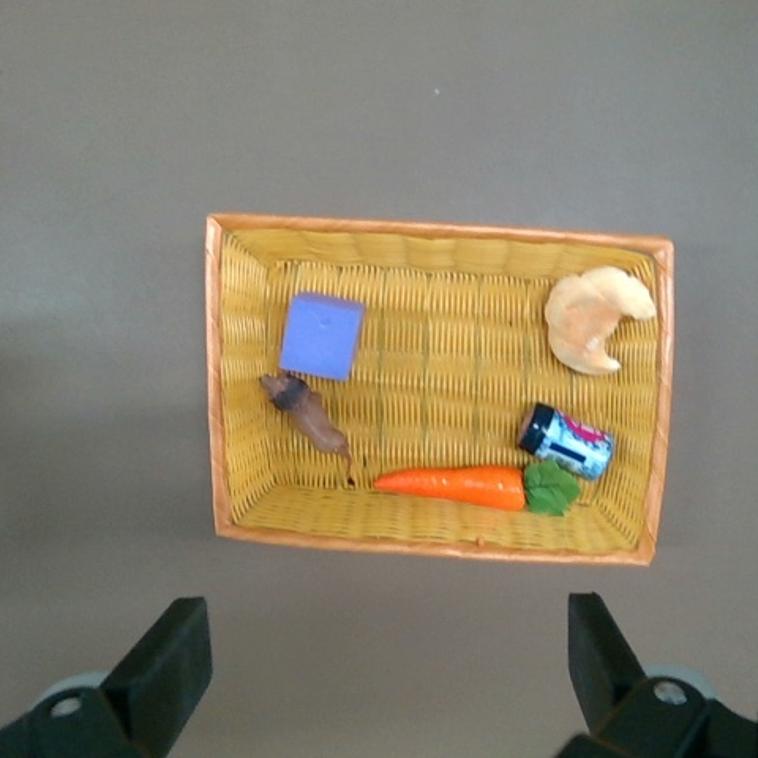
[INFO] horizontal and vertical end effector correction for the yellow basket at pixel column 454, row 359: 3.6cm to the right, 3.2cm up
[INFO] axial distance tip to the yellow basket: 42.1cm
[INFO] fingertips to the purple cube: 37.8cm
